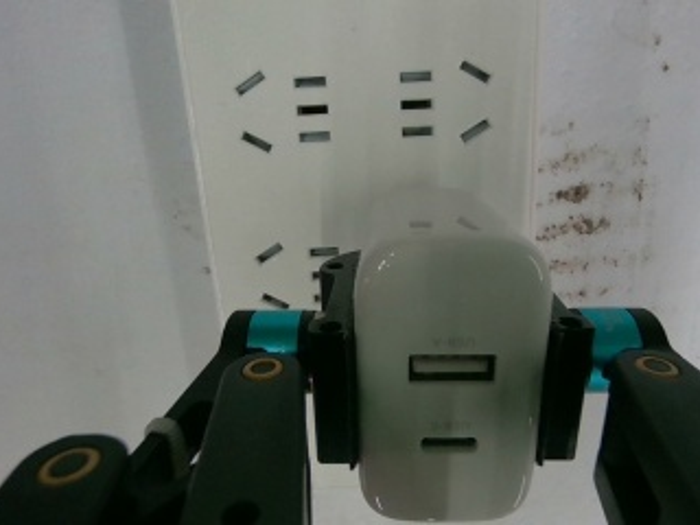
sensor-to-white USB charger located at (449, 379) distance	7.5 centimeters
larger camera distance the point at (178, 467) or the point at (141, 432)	the point at (141, 432)
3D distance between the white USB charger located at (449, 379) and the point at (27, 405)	16.5 centimeters
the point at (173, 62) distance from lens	13.9 centimeters
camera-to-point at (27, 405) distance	17.4 centimeters
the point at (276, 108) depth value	11.4 centimeters
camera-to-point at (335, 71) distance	11.1 centimeters
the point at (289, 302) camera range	12.7 centimeters
